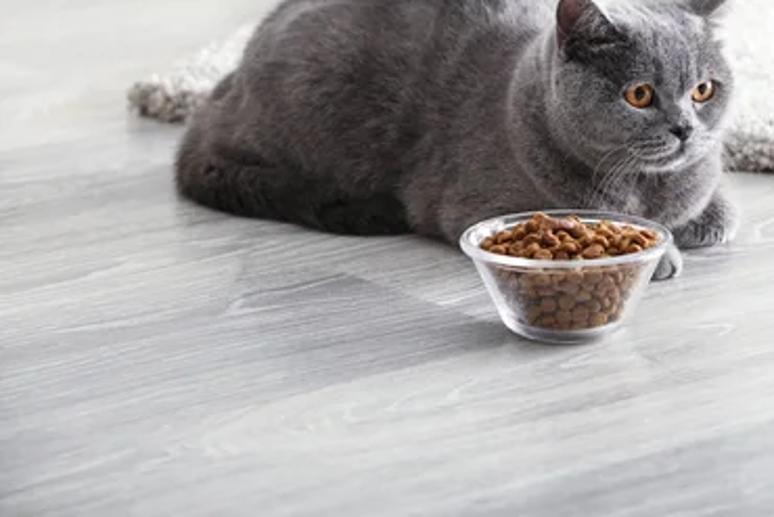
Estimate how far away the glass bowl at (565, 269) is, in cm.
178.7
